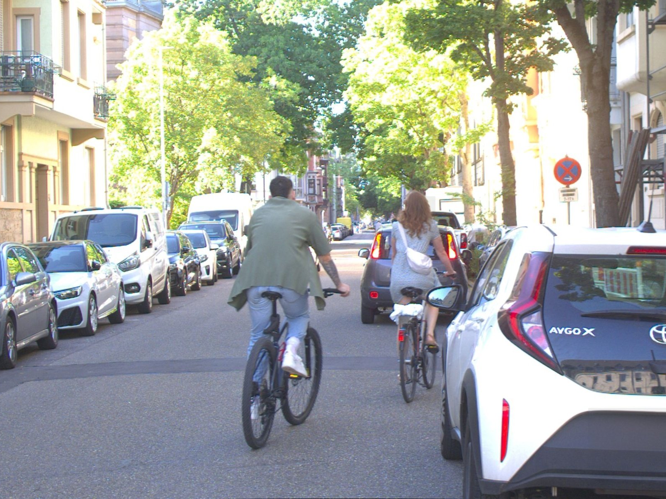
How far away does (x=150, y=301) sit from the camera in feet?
84.8

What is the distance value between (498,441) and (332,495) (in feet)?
6.37

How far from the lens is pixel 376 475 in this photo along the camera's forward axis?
28.5 feet

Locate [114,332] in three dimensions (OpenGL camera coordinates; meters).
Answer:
(-3.26, -1.24, -21.30)

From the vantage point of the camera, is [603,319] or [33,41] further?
[33,41]

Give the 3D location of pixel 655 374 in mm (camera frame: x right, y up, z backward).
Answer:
(1403, -540, -6201)

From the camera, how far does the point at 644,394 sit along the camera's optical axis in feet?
20.4

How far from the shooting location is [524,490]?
622 centimetres

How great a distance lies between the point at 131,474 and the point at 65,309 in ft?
35.0

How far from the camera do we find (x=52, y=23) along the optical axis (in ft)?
113

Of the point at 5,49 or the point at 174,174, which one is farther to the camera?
the point at 174,174

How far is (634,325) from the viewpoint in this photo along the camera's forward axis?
628 centimetres

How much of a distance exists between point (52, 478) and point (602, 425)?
3989 mm

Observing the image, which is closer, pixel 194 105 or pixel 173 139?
pixel 173 139

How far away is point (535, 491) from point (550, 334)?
27.9 inches

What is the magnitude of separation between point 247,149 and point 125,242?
3571 centimetres

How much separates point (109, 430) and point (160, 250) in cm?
1592

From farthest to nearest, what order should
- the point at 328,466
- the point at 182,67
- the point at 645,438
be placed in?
1. the point at 182,67
2. the point at 328,466
3. the point at 645,438

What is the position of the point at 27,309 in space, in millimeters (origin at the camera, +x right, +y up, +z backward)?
(-3478, -675, -16260)

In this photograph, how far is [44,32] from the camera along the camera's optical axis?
114 feet

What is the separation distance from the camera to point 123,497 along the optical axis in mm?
8183

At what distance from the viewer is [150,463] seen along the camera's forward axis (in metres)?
9.22

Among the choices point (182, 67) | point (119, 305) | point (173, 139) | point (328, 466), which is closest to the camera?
point (328, 466)
